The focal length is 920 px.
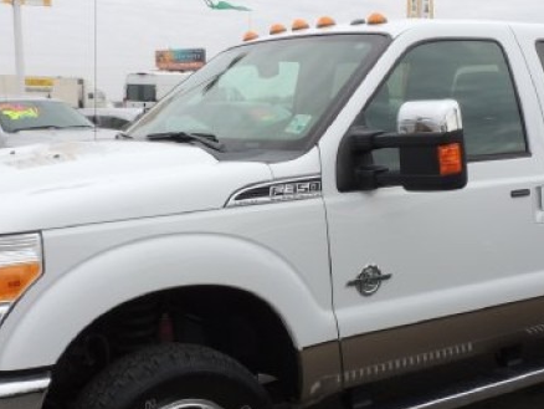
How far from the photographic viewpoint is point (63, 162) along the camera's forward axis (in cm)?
344

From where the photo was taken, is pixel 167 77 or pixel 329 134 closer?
pixel 329 134

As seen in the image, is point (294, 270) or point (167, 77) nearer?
point (294, 270)

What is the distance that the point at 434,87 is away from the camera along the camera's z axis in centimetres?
398

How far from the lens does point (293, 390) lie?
3.57 meters

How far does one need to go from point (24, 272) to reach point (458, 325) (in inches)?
73.5

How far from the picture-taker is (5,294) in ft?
9.37

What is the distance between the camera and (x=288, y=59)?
418cm

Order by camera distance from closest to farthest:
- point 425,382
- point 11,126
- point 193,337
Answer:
point 193,337 → point 425,382 → point 11,126

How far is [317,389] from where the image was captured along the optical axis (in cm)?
354

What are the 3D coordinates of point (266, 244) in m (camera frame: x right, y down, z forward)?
(-0.02, 0.14, 3.33)

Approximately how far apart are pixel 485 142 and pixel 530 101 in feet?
1.25

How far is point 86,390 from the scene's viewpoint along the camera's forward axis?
10.1 ft

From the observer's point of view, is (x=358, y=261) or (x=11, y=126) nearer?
(x=358, y=261)

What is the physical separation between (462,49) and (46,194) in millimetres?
2024

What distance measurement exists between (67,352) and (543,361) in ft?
7.56

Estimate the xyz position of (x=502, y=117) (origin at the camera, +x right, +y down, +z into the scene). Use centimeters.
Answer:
(104, -39, 412)

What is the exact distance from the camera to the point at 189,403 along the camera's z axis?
3149 millimetres

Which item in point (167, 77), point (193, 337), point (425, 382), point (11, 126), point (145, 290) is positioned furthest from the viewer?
point (167, 77)

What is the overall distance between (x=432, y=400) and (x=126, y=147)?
1.62 meters

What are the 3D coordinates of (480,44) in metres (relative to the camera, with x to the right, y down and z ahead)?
(0.95, -0.73, 4.16)

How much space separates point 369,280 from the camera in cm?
360

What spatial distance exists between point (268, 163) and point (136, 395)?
96 centimetres
